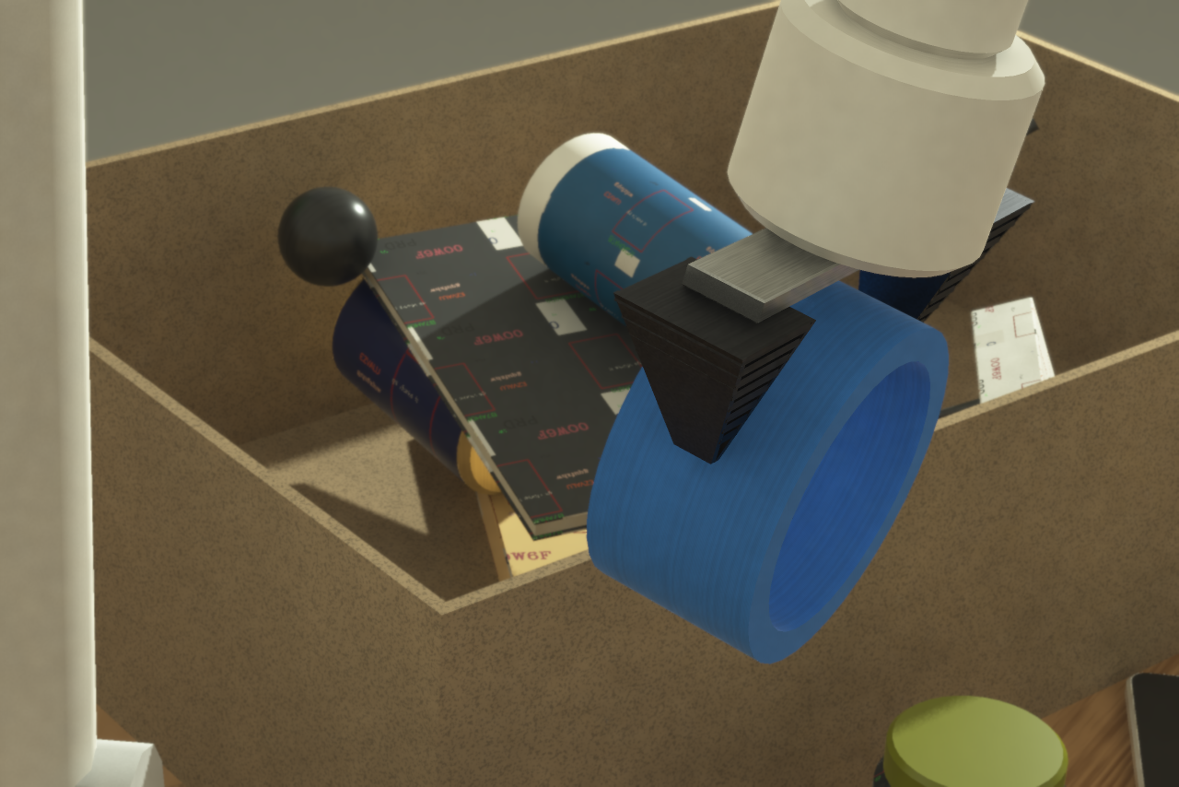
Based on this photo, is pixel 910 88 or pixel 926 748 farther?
pixel 926 748

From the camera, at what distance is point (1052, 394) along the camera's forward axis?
42.74 inches

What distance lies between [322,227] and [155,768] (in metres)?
0.396

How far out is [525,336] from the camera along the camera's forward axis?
4.042 feet

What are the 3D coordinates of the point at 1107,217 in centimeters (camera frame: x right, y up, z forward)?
(27.3, 9.3, 143.2)

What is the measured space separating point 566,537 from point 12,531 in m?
0.470

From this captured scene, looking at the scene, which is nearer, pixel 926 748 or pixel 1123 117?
pixel 926 748

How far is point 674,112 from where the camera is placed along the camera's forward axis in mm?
1453

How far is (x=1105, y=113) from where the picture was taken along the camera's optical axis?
1.414m

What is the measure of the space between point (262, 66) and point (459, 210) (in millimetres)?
2641

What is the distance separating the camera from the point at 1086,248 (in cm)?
144.9

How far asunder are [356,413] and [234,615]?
36.5cm

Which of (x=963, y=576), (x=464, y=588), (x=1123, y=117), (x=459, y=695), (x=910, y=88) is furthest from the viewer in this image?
(x=1123, y=117)

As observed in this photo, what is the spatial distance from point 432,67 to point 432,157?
8.753 ft

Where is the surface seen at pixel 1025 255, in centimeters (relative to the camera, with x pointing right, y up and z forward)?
(23.9, 7.5, 148.6)

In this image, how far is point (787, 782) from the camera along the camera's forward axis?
3.527ft

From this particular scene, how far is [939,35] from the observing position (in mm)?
614

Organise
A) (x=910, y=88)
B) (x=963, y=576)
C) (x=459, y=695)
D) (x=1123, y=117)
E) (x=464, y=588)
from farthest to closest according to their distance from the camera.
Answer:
(x=1123, y=117)
(x=464, y=588)
(x=963, y=576)
(x=459, y=695)
(x=910, y=88)

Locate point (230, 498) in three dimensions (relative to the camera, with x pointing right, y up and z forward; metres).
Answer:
(-0.133, -0.039, 1.007)

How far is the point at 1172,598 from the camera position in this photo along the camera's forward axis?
3.959ft

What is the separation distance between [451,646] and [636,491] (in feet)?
0.908

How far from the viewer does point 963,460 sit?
106.4 centimetres

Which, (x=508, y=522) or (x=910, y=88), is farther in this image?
(x=508, y=522)
